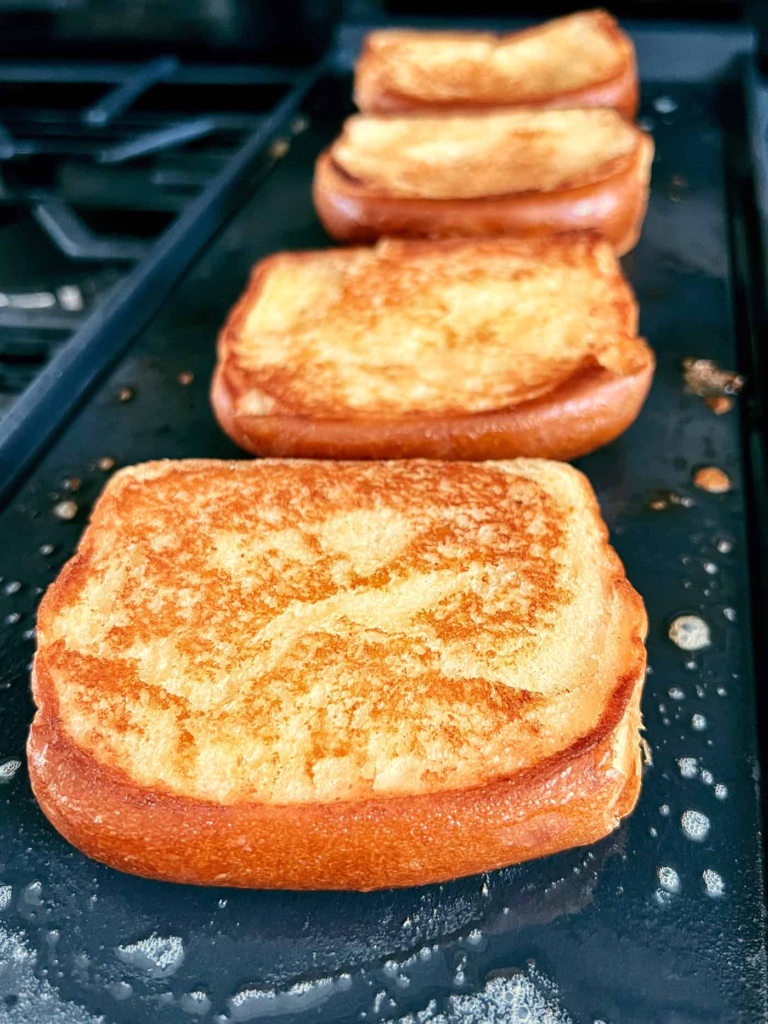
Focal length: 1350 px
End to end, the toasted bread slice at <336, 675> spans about 4.7 inches.
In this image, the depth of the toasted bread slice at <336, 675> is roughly 10.4 inches.
